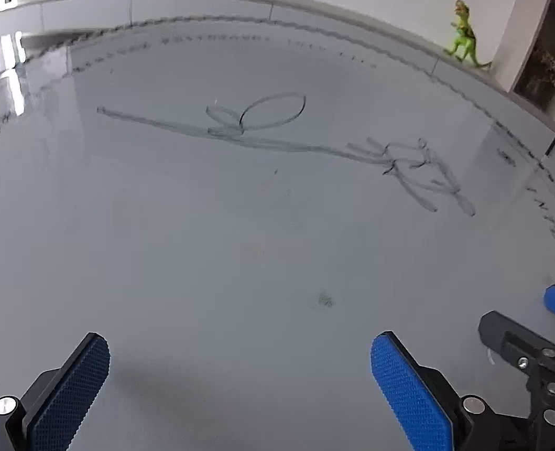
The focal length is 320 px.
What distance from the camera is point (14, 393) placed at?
0.257 ft

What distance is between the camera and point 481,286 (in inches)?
6.56

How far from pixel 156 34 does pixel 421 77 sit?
0.391 meters

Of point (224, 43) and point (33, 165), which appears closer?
point (33, 165)

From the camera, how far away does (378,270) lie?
0.514ft

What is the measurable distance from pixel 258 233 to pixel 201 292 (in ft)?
0.140

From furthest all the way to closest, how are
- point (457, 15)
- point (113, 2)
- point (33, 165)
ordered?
point (113, 2) > point (457, 15) > point (33, 165)

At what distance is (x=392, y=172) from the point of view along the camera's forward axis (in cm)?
22.0

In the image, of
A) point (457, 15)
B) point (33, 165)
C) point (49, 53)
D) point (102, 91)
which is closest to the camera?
point (33, 165)

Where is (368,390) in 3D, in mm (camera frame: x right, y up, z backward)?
(38, -64, -114)

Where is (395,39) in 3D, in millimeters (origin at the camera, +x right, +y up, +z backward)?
(450, 687, -993)

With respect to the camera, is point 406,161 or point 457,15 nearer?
point 406,161

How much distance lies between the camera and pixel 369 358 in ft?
0.405

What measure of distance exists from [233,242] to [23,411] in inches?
4.48

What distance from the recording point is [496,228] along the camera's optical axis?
0.211 meters

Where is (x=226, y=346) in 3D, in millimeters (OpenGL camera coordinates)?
(-19, -46, -115)

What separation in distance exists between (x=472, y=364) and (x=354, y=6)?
57.95 inches

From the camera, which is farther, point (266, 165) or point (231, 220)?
point (266, 165)

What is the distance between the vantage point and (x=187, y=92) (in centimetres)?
24.5

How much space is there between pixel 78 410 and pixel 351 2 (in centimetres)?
154.0

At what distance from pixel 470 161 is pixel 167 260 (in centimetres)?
28.8

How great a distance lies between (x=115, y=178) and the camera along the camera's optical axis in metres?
0.163

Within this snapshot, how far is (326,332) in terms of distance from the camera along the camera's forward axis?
0.128m
